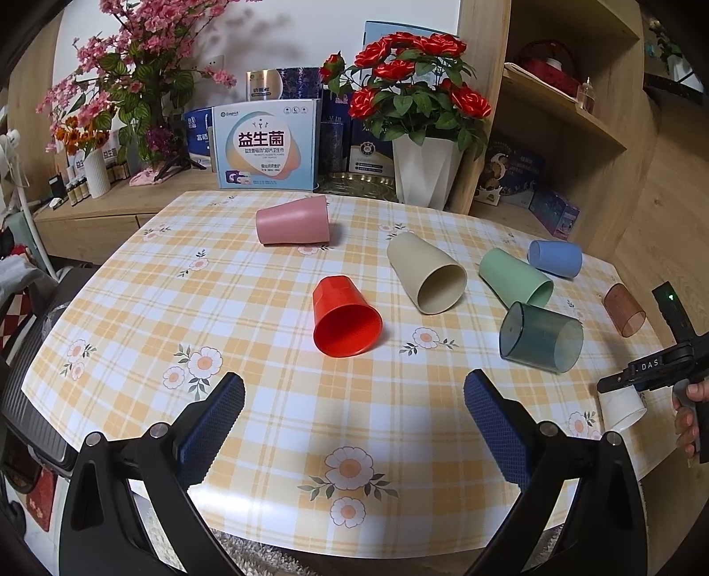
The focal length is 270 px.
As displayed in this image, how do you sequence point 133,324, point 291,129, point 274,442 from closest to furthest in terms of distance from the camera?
1. point 274,442
2. point 133,324
3. point 291,129

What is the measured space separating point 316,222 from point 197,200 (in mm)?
360

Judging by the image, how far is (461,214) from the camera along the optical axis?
0.558 m

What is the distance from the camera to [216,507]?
143 mm

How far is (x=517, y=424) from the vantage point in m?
0.069

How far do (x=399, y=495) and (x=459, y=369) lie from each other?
5.78 inches

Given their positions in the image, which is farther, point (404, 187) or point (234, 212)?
point (404, 187)

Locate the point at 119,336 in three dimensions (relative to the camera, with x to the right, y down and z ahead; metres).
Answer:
(-0.288, 0.052, 0.242)

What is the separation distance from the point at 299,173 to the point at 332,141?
160 millimetres

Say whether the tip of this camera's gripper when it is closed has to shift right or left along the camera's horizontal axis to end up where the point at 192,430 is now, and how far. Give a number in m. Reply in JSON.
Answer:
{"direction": "left", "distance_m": 0.050}

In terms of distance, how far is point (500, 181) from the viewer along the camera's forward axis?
0.675 m

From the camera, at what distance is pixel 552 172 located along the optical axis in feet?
2.281

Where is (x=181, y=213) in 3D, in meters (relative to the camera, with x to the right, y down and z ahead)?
(-0.363, -0.171, 0.475)

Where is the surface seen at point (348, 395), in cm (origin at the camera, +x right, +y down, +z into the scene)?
(-0.4, 9.3, 23.8)

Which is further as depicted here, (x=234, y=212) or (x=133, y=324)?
(x=234, y=212)

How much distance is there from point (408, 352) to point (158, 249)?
16.86 inches

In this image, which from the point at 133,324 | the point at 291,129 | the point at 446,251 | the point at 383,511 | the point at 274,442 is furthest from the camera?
the point at 291,129

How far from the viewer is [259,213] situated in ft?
1.226

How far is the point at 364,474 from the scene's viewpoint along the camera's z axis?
0.603 ft

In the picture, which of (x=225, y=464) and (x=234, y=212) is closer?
(x=225, y=464)

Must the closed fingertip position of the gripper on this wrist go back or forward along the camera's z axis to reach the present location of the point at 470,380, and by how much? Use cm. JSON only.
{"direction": "back", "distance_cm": 2.5}

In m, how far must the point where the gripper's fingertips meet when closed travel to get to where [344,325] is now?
0.156

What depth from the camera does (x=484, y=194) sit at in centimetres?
71.2

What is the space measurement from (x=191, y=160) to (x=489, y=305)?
101.7 centimetres

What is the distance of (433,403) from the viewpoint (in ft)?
0.777

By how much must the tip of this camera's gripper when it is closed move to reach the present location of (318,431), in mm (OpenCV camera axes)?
(-29, 81, 78)

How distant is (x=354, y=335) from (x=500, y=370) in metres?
0.171
